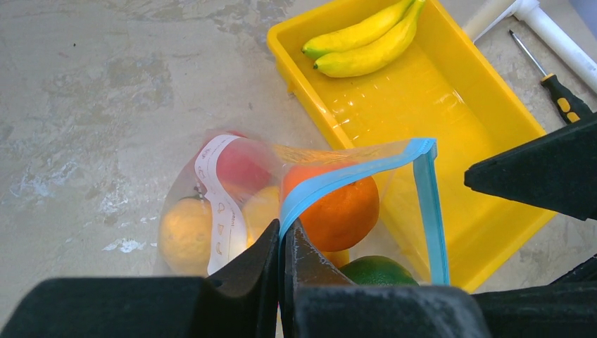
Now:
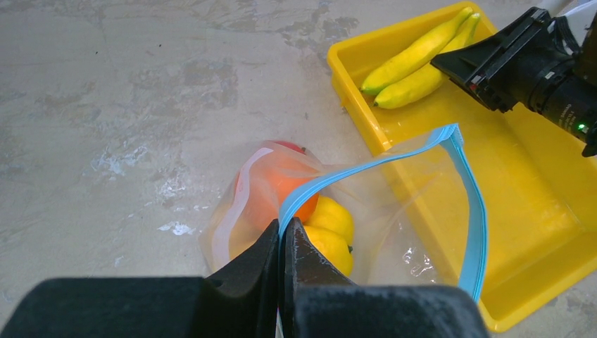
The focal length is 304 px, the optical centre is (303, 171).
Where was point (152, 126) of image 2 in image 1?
[79, 138]
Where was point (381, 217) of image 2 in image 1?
hidden
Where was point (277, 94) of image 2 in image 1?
[217, 86]
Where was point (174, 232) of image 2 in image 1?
[122, 249]
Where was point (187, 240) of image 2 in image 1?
[138, 256]
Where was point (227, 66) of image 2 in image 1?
[157, 61]
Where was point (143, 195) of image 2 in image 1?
[80, 215]
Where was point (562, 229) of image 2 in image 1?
hidden
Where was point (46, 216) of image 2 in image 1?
out of view
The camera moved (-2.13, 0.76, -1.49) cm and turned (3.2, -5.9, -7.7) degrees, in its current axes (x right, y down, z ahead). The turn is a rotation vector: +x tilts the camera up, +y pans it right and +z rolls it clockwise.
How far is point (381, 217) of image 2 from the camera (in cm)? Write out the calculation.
In image 1: hidden, so can't triangulate
Depth by eye: about 38.5 cm
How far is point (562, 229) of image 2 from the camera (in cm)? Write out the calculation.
In image 1: hidden, so can't triangulate
Depth by eye: about 40.2 cm
